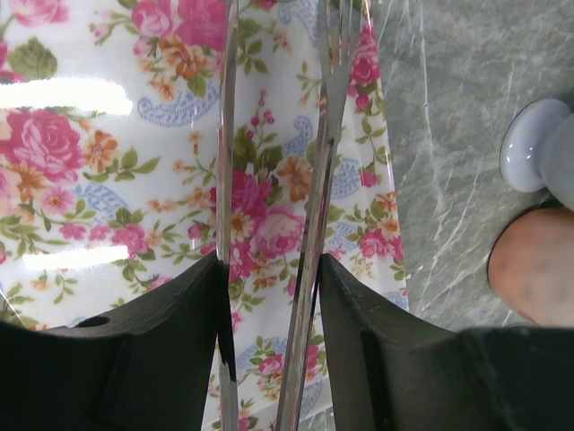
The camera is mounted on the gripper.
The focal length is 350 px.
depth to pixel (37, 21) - 13.4cm
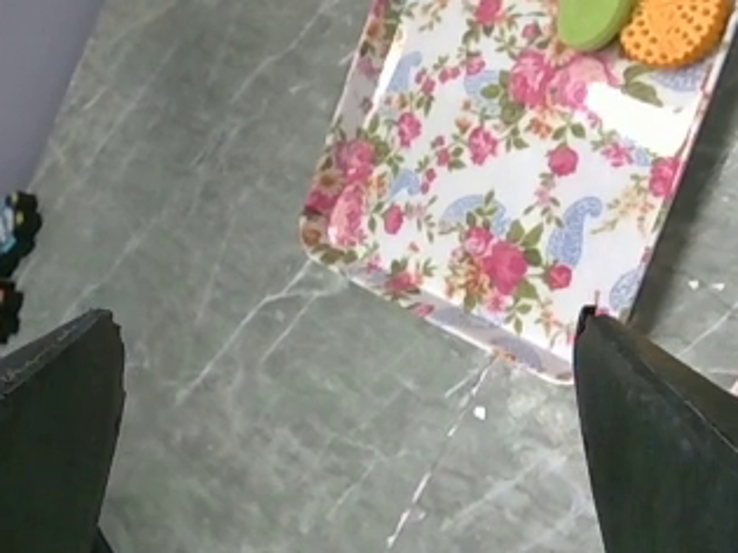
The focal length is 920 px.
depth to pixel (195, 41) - 66.2cm
